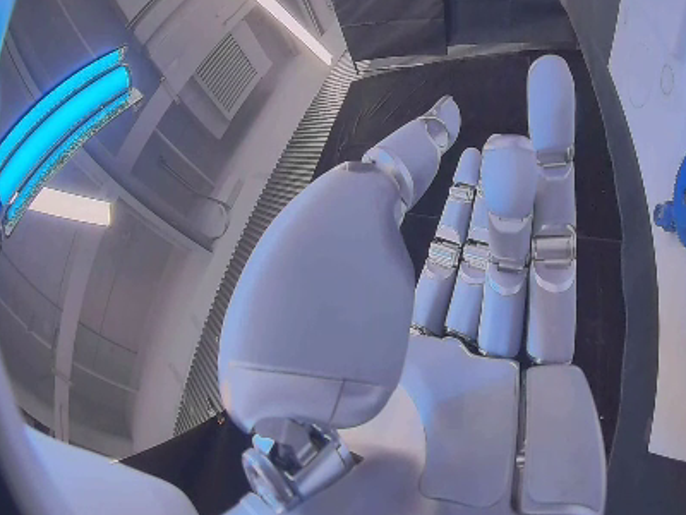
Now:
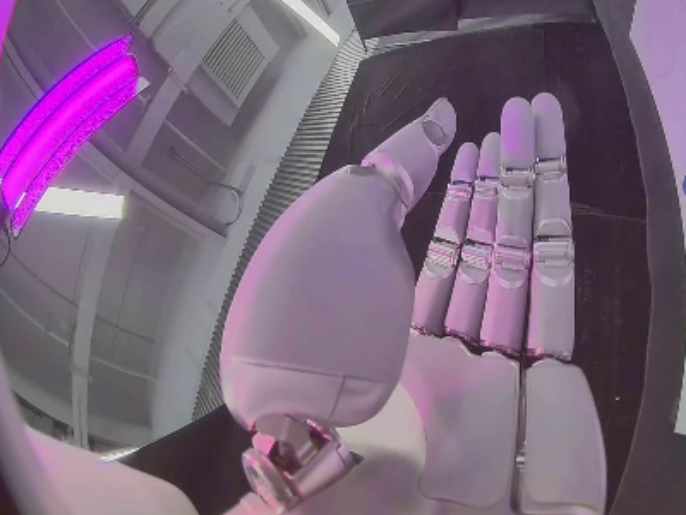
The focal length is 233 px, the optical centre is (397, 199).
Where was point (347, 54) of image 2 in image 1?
[338, 75]
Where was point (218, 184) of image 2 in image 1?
[206, 197]
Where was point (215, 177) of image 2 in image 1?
[203, 190]
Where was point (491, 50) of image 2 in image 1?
[478, 76]
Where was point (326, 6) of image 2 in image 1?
[320, 25]
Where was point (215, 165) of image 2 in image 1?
[203, 178]
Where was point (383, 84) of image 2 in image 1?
[372, 107]
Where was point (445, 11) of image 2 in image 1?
[434, 36]
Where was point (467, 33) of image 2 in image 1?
[456, 59]
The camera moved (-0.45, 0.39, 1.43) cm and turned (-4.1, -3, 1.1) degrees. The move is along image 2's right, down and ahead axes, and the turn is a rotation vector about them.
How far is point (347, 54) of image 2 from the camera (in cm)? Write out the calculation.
Same point in image 1: (338, 75)
Lens distortion: too large to triangulate
Depth ~ 172.3 cm
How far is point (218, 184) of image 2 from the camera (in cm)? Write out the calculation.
Same point in image 1: (206, 197)
Lens distortion: too large to triangulate
Depth ~ 166.5 cm
